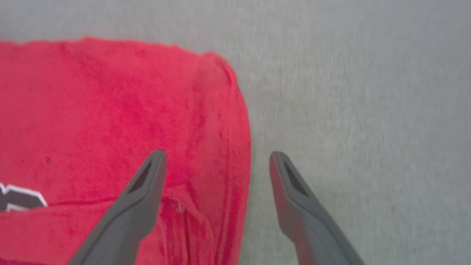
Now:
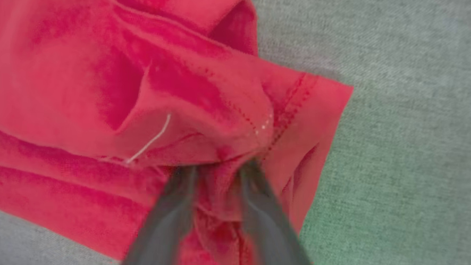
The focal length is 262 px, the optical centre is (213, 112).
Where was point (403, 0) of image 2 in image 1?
[266, 150]
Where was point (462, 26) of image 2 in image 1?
[297, 161]
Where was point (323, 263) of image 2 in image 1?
out of view
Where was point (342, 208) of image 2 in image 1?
out of view
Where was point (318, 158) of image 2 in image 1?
[232, 240]
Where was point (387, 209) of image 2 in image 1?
out of view
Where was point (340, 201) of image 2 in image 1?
out of view
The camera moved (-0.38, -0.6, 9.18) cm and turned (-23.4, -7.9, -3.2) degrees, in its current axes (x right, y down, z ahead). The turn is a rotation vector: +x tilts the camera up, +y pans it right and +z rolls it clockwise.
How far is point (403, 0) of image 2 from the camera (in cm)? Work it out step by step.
Same point in image 1: (266, 150)
Lens distortion: too large to triangulate
Depth by eye ≈ 9.8 cm
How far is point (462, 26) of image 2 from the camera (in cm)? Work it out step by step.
Same point in image 1: (297, 161)
Lens distortion: too large to triangulate
Depth by eye ≈ 9.5 cm
